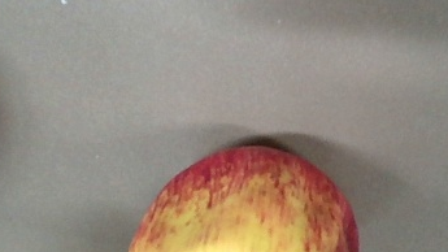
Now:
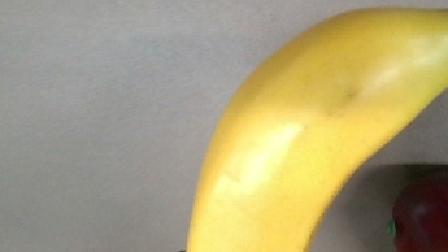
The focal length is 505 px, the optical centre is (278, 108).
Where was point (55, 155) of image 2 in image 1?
out of view
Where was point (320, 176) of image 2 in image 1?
moved
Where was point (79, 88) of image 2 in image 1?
out of view
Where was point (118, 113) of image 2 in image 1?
out of view
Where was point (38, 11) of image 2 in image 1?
out of view
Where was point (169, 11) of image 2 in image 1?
out of view
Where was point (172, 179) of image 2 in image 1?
out of view
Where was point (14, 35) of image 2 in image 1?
out of view
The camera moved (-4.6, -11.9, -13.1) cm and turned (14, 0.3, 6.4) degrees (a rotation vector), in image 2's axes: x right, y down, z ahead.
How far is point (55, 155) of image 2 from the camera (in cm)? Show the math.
Match in image 1: out of view, so can't triangulate
Depth ≈ 29.4 cm
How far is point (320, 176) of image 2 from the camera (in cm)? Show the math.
Match in image 1: it moved, so can't triangulate
Depth ≈ 12.3 cm
